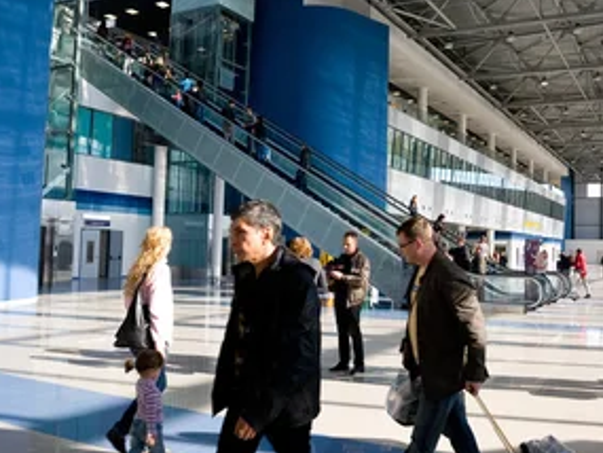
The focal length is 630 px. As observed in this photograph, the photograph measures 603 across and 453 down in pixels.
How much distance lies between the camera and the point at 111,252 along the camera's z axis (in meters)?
24.4

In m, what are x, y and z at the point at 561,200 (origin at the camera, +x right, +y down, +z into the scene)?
(23.71, -2.42, 54.98)

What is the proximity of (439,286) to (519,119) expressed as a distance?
40394 mm

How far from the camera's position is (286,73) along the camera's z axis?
2136 centimetres

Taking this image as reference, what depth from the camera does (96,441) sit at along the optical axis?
489 centimetres

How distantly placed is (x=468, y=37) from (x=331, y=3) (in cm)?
769

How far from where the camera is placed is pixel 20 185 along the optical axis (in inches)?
530

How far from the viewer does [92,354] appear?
8432 mm

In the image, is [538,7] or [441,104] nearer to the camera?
[538,7]

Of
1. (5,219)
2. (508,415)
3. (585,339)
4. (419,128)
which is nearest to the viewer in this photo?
(508,415)

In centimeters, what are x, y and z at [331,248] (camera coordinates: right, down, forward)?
(72, 49, 1439)

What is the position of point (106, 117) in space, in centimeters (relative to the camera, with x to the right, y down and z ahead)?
(-689, -397, 2396)

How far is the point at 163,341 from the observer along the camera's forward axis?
420 centimetres

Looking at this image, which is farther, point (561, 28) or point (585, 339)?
point (561, 28)

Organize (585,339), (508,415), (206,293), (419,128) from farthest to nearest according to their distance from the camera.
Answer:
(419,128)
(206,293)
(585,339)
(508,415)

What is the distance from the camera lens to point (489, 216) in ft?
117

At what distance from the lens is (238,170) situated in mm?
16189

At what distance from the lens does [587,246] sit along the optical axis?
58205 mm

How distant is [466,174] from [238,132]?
1957 centimetres

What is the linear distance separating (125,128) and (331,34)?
875cm

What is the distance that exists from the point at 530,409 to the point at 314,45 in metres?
17.0

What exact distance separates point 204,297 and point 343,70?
30.5 feet

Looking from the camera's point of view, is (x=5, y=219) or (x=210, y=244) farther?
(x=210, y=244)
